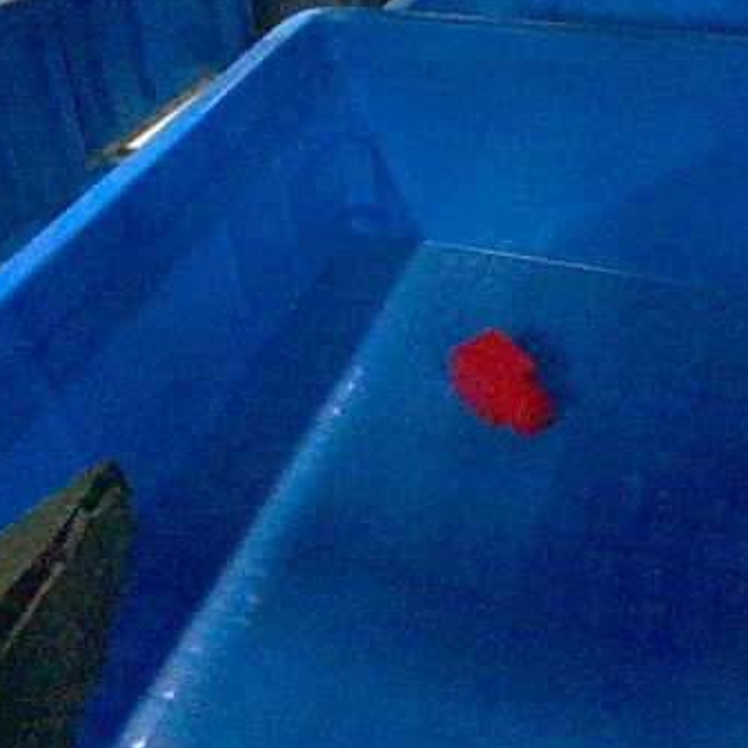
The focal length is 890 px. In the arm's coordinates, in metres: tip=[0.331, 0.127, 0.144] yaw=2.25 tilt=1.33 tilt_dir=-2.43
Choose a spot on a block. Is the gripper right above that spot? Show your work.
Block: at (497, 381)
Spot straight below the gripper: below the picture
Error right in the picture ≈ -0.012 m
Error up in the picture ≈ 0.248 m
Picture right, in the arm's axes = (cos(yaw), sin(yaw)) = (cos(2.25), sin(2.25)) = (-0.628, 0.778)
Picture up, in the arm's axes = (-sin(yaw), cos(yaw)) = (-0.778, -0.628)
Move = error right × picture right + error up × picture up = -0.012 × (-0.628, 0.778) + 0.248 × (-0.778, -0.628) = (-0.185, -0.165) m
New position = tip + move = (0.331, 0.127) + (-0.185, -0.165) = (0.146, -0.038) m
Length of the move = √((-0.185)² + (-0.165)²) = 0.248 m
Lined up (within 0.02 m)? 0.248 ≥ 0.02, so no
